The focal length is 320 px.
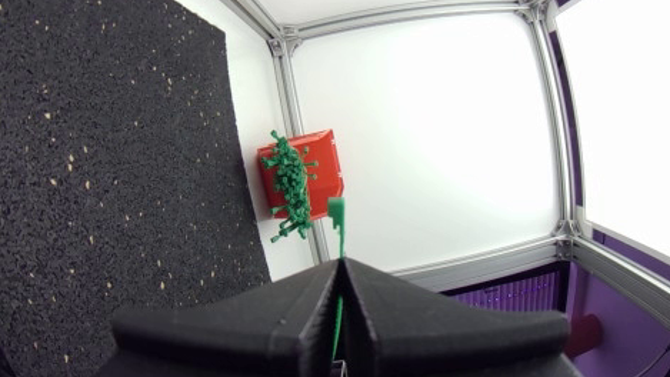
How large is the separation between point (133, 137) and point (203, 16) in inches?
11.24

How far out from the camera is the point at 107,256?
0.620 feet

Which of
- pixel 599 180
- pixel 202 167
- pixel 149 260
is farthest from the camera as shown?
pixel 599 180

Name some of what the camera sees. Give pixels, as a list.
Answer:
- short green stub [335,217]

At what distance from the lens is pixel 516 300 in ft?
8.361

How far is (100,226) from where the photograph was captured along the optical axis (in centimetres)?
18.7

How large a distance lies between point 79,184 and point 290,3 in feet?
2.141

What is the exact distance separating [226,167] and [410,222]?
0.589 meters

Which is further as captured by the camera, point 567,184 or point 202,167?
point 567,184

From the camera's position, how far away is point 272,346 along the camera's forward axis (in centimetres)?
4.0

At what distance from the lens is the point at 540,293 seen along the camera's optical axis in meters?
2.509

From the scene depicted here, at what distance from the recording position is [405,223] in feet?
2.875

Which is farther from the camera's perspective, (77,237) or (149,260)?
(149,260)

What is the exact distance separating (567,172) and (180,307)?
38.33 inches

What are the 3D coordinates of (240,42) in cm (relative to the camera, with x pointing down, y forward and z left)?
(-28.8, 57.6, 18.8)

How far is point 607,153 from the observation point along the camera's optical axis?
588 millimetres

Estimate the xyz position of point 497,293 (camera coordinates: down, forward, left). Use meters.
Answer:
(0.955, 2.548, -1.458)

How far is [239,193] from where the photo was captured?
45.0 centimetres
